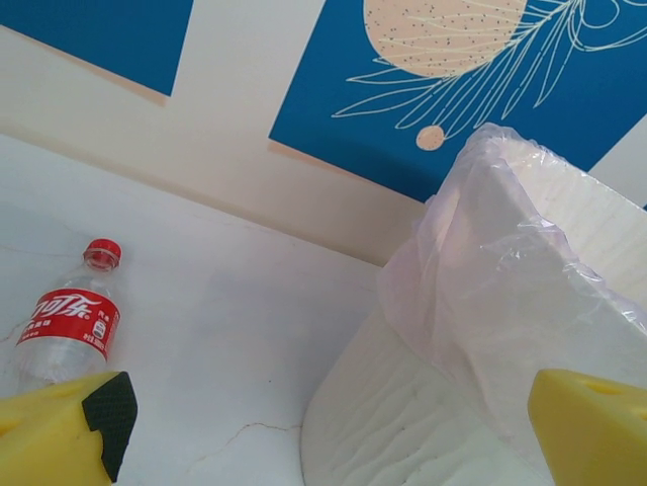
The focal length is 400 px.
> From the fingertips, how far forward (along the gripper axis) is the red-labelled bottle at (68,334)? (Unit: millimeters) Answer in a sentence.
The approach-axis offset between the TCP and the red-labelled bottle at (68,334) is 158 mm.
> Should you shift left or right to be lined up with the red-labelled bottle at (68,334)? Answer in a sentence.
In this image, the red-labelled bottle at (68,334) sits on the gripper's left.
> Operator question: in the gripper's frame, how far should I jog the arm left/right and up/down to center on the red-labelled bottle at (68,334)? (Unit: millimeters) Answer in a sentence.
Aligning the claw with the red-labelled bottle at (68,334) in the end effector's frame takes 189 mm to the left and 112 mm down.
